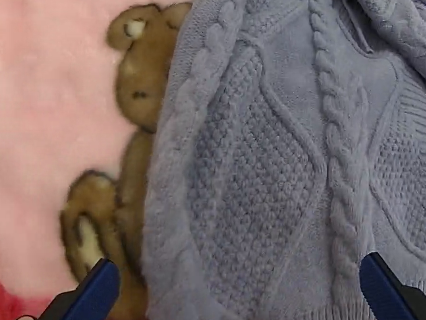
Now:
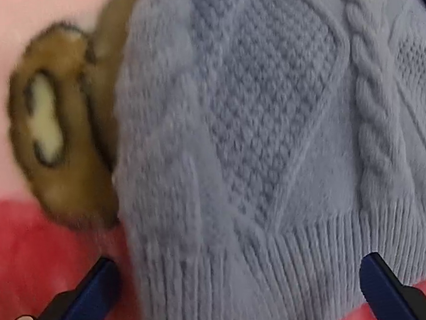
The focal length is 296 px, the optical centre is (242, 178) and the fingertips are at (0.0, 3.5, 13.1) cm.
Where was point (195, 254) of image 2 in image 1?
out of view
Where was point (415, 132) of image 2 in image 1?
[390, 229]
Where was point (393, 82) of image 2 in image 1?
[368, 192]
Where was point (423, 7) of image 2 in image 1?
[414, 83]
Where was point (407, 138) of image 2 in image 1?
[380, 238]
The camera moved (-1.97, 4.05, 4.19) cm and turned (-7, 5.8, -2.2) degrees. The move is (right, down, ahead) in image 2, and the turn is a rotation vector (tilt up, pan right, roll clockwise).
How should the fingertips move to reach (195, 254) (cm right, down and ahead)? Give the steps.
Match in image 1: out of view, so can't triangulate
Estimated depth ≈ 8.1 cm
Right of the camera = (x - centre x) * depth / focal length = (195 - 242) * 8.1 / 296 = -1.3 cm
Down from the camera = (y - centre y) * depth / focal length = (254 - 178) * 8.1 / 296 = 2.1 cm
From the fingertips = (right, down, depth) - fingertips = (-1.3, 2.1, 8.1) - (0.0, 3.5, 13.1) = (-1.3, -1.4, -5.0) cm
Between the fingers? no
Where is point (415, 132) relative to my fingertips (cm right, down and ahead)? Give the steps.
Match in image 1: (390, 229)
Lens distortion: too large to triangulate
Estimated depth ≈ 14.2 cm
Right of the camera ≈ 9.6 cm
Down from the camera ≈ -2.6 cm
From the fingertips = (right, down, depth) - fingertips = (9.6, -2.6, 14.2) - (0.0, 3.5, 13.1) = (9.6, -6.1, 1.1) cm
Between the fingers? no
